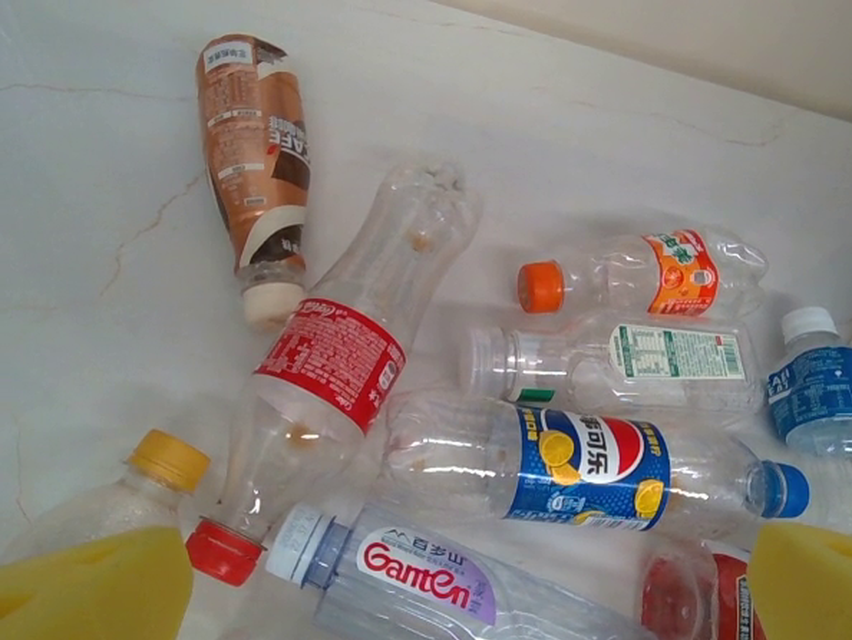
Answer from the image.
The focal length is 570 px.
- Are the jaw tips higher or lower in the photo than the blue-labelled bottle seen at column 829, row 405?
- Lower.
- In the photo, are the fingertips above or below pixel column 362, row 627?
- Above.
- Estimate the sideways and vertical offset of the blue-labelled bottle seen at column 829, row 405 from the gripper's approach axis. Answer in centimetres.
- 20.6 centimetres right and 9.7 centimetres down.
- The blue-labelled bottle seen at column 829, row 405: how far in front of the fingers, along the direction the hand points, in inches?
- Roughly 8.0 inches.
